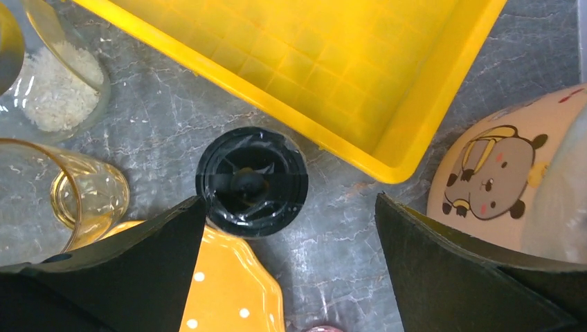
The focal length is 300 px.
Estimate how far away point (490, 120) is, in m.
0.243
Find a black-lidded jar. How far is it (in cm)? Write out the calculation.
Pixel: (251, 174)
Endpoints: (229, 131), (276, 231)
Apparent size = sqrt((276 - 229)**2 + (231 - 131)**2) = 110 px
Actual size ~ 6.0 cm
Distance from the camera = focal length * actual size / apparent size = 300 * 6.0 / 110 = 16.4 cm
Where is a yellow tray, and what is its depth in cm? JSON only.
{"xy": [349, 66], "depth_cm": 27.7}
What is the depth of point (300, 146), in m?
0.275
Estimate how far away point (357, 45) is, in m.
0.277
